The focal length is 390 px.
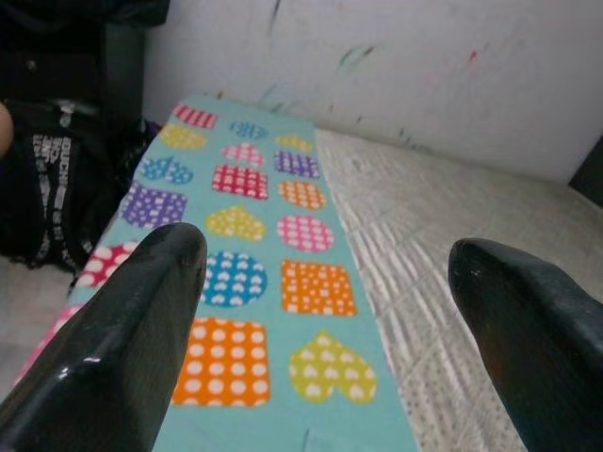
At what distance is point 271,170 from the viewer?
3.504 ft

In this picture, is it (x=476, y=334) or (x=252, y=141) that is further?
(x=252, y=141)

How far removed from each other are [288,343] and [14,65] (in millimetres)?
997

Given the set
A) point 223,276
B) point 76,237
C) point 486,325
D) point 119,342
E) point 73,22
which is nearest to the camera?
point 119,342

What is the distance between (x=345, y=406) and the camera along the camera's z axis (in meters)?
0.522

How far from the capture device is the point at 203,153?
103.6 centimetres

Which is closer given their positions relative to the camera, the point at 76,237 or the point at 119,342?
the point at 119,342

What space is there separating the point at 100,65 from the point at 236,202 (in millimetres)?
540

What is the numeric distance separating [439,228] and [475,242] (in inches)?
40.22

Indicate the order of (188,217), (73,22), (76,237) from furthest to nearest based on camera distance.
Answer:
1. (76,237)
2. (73,22)
3. (188,217)

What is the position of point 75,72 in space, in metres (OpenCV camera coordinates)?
(-0.605, -0.402, 1.000)

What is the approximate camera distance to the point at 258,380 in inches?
20.52

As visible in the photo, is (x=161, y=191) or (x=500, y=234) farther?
(x=500, y=234)

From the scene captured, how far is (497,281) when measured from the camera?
0.262 feet

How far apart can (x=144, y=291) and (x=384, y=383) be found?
0.572 metres

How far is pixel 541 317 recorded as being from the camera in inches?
2.61

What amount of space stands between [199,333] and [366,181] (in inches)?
30.92

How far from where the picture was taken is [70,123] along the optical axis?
3.514 feet

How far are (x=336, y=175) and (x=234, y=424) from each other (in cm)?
83.0

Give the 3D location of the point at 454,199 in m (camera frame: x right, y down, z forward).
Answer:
(0.500, -0.089, 1.283)

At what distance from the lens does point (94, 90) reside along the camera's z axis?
40.84 inches

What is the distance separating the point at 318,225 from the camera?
0.908 m

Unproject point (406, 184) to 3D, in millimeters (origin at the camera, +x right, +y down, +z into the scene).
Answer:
(337, -139, 1277)
